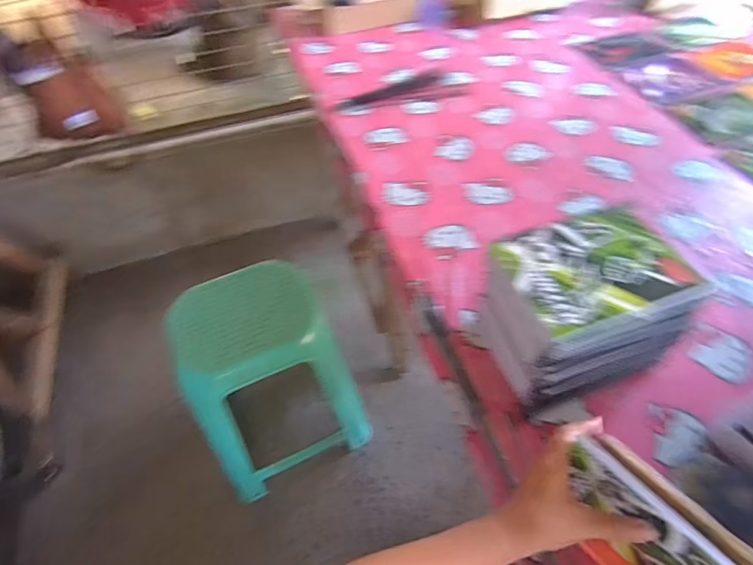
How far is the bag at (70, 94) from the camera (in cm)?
135.4
